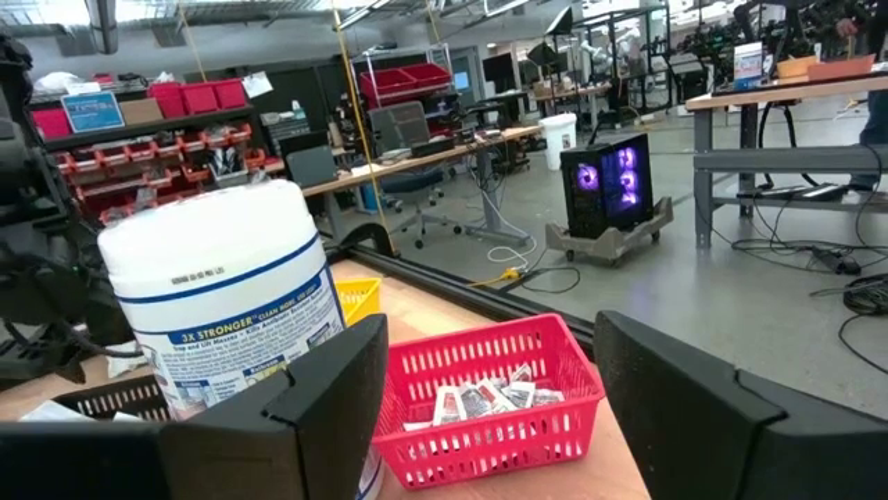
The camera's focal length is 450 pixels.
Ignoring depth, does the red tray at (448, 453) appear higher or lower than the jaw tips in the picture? In the picture, the red tray at (448, 453) appears lower than the jaw tips.
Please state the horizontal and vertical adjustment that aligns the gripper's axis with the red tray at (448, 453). The in-plane displacement from the gripper axis to the red tray at (448, 453) amounts to 0.008 m left and 0.165 m down.
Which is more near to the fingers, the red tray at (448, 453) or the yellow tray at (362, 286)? It's the red tray.
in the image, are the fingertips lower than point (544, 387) No.
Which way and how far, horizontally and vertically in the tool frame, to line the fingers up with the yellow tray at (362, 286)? Move the gripper 0.109 m left and 0.171 m down.
